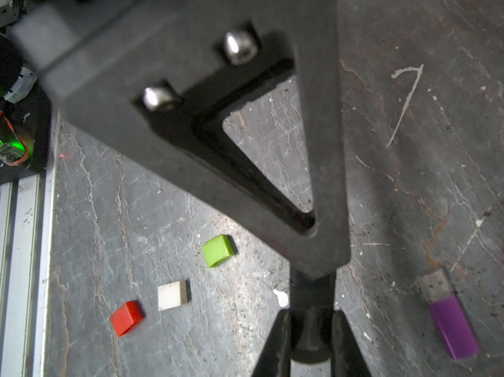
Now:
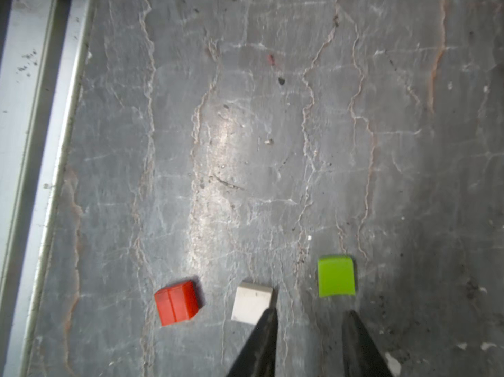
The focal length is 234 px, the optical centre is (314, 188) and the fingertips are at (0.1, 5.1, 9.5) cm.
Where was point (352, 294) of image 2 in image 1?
[232, 258]
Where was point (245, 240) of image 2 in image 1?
[161, 257]
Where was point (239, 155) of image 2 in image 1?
[146, 207]
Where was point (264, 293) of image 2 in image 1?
[175, 283]
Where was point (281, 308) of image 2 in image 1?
[194, 292]
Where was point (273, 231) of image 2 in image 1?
[176, 243]
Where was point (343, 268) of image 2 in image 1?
[217, 242]
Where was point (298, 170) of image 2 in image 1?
[180, 198]
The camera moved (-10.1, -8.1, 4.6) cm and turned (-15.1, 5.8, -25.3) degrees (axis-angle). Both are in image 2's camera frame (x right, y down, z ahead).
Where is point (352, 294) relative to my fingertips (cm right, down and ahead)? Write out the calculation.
In image 1: (232, 258)
Lens distortion: small
Without the rotation = (232, 258) rotated by (15.1, -5.8, 25.3) degrees = (198, 151)
Parallax in x = 198 − 352 = -154 px
Pixels from centre = 198 − 314 = -116 px
Depth = (focal length × move right − pixels from centre × move ahead) / parallax = (234 × (-10.1) − (-116) × 4.6) / (-154) = (-2363.4 − (-533.6)) / (-154) = -1829.8 / (-154) = 11.9 cm
Right of the camera ≈ 1.9 cm
Down from the camera ≈ 5.1 cm
From the fingertips = (right, down, depth) − fingertips = (1.9, 5.1, 11.9) − (0.1, 5.1, 9.5) = (1.8, 0.0, 2.4) cm
Would closing now pinch that exact spot? no
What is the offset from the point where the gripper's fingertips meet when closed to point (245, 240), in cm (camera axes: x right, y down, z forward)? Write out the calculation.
In image 1: (161, 257)
Lens distortion: small
Without the rotation = (161, 257) rotated by (15.1, -5.8, 25.3) degrees = (123, 116)
Parallax in y = 116 − 240 = -124 px
Pixels from centre = 116 − 188 = -72 px
Depth = (focal length × move down − pixels from centre × move ahead) / parallax = (234 × (-8.1) − (-72) × 4.6) / (-124) = (-1895.4 − (-331.2)) / (-124) = -1564.2 / (-124) = 12.6 cm
Right of the camera = (x − centre x) × depth / focal length = (245 − 314) × 12.6 / 234 = -3.7 cm
Down from the camera = (y − centre y) × depth / focal length = (240 − 188) × 12.6 / 234 = 2.8 cm
From the fingertips = (right, down, depth) − fingertips = (-3.7, 2.8, 12.6) − (0.1, 5.1, 9.5) = (-3.8, -2.3, 3.1) cm
Would closing now pinch that exact spot? no
